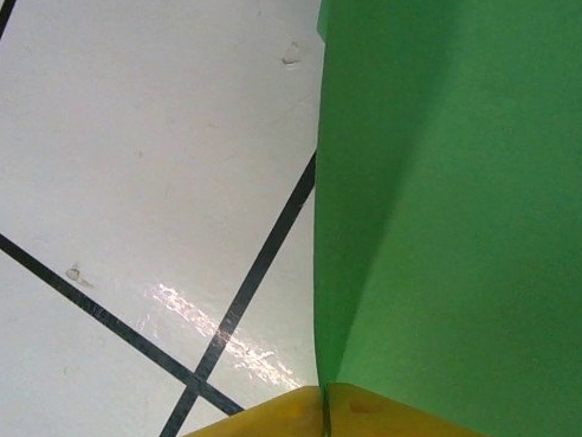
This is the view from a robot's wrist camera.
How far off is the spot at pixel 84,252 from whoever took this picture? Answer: Somewhere near 13.0 cm.
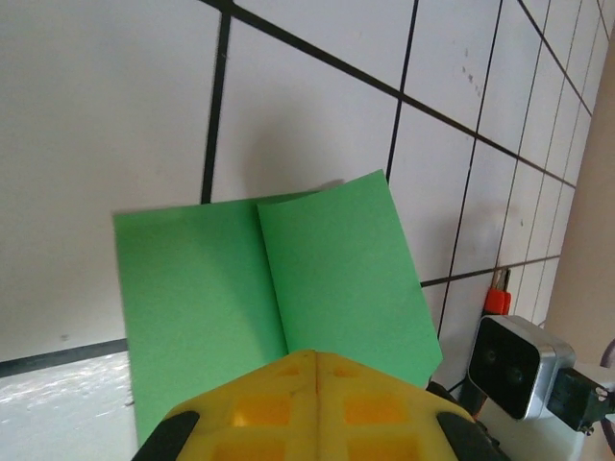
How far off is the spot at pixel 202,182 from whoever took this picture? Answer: Somewhere near 11.6 cm.
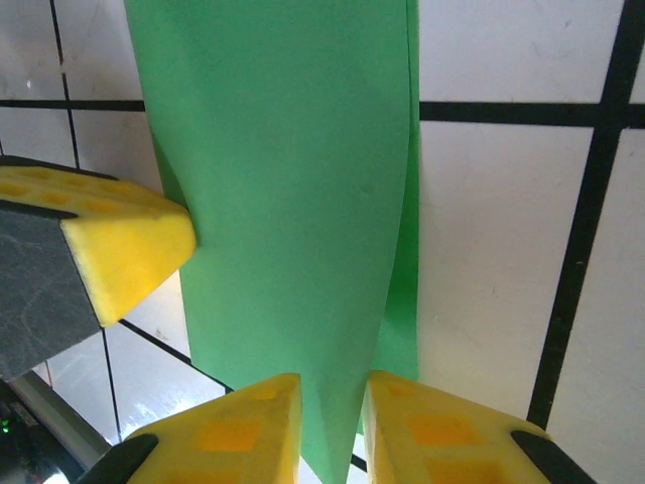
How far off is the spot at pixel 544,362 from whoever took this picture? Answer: Somewhere near 8.1 cm.
